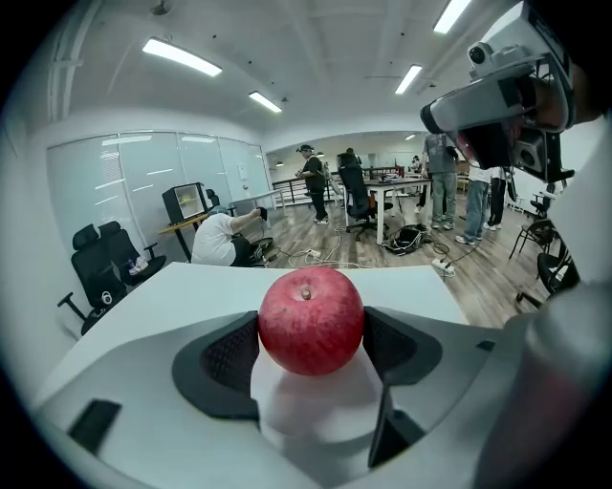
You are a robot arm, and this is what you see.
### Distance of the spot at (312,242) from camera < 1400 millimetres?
No.

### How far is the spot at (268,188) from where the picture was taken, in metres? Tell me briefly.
The camera is separated from the spot at (268,188) by 4.725 metres.

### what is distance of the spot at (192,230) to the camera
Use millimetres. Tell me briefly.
From the lens, the spot at (192,230) is about 2129 millimetres away.

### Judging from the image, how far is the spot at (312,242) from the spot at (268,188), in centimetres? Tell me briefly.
From the spot at (312,242) to the spot at (268,188) it is 350.5 centimetres.

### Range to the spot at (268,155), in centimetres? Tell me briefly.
The spot at (268,155) is at a depth of 461.6 centimetres.

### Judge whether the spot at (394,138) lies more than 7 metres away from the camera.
No.

